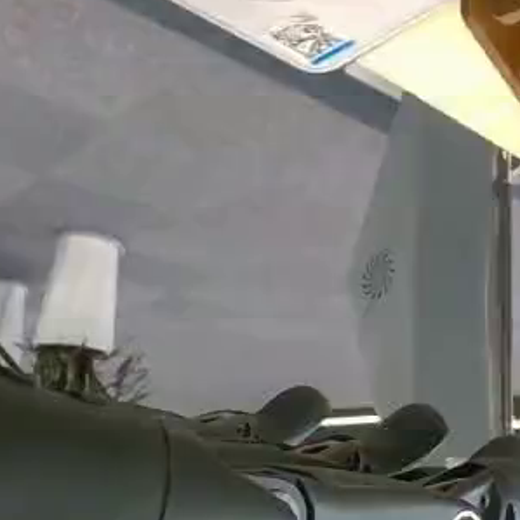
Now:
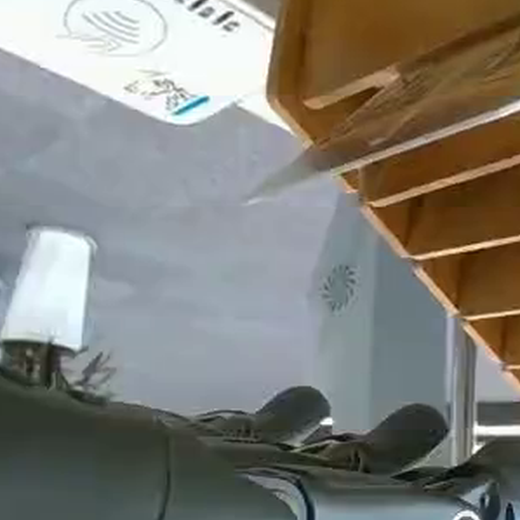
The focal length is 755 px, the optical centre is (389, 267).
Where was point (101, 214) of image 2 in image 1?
[131, 218]
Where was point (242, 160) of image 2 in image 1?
[270, 158]
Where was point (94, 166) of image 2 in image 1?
[123, 168]
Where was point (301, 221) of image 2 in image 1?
[328, 217]
